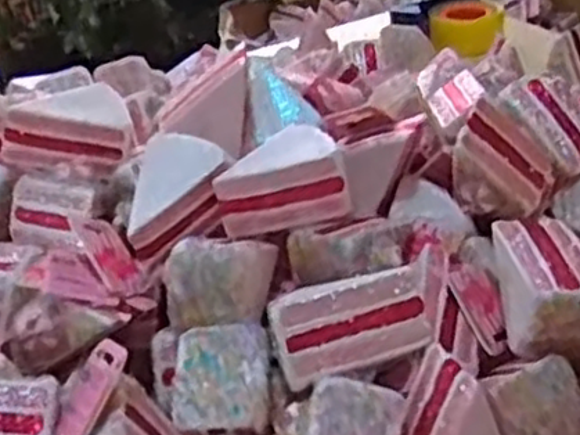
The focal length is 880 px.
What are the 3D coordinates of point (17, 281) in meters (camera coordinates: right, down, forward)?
(-0.174, 0.041, 0.581)

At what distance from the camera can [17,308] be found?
0.568 meters

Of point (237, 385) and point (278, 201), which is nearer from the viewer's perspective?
point (237, 385)

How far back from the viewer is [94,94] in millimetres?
704

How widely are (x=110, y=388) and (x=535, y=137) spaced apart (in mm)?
370

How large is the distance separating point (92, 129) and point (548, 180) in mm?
348

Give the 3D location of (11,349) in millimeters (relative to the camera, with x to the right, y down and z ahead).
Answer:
(-177, 84, 580)

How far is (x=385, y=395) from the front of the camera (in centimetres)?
49.2

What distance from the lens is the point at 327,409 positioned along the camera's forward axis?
48.6 cm

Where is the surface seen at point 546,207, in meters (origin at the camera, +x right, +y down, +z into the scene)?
(0.200, -0.008, 0.671)

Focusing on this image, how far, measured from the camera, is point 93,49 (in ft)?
8.624

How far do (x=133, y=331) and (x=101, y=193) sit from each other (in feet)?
0.378

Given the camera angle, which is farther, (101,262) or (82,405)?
(101,262)

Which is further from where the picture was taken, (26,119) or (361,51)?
(361,51)

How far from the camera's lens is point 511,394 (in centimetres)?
50.3

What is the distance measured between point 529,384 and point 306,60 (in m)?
0.555

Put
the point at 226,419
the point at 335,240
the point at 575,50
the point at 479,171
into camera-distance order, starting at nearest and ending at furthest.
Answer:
the point at 226,419
the point at 335,240
the point at 479,171
the point at 575,50

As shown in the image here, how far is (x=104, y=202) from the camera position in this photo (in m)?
0.664

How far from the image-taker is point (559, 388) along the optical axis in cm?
51.5

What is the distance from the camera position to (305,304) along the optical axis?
0.504 m

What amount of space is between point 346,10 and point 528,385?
1642mm

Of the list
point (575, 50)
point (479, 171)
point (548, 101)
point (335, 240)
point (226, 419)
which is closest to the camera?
point (226, 419)

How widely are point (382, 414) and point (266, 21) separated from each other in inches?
59.35
